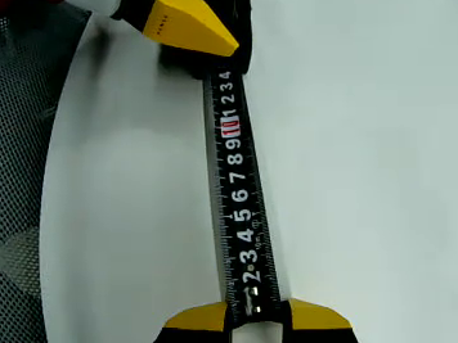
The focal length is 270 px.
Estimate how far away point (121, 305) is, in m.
0.12
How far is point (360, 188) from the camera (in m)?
0.15
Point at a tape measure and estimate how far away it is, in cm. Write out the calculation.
Position in the image: (238, 206)
Endpoints: (213, 201), (261, 192)
Size in the image = √((261 - 213)² + (201 - 192)²) = 49 px
True size ≈ 2.3 cm
Depth = focal length · true size / size in the image = 270 · 2.3 / 49 = 12.7 cm
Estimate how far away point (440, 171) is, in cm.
15.2
